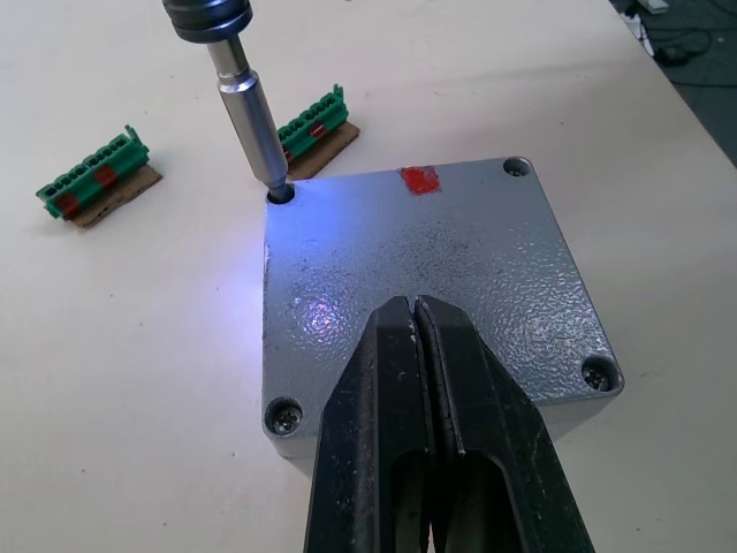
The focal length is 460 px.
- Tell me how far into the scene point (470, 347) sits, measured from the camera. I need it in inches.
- 3.2 inches
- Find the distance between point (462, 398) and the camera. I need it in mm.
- 65 millimetres
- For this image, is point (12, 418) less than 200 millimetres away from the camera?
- Yes
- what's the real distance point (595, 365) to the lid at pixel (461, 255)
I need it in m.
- 0.038 metres
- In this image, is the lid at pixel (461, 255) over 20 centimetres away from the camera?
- No
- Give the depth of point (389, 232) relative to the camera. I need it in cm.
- 11.3 centimetres
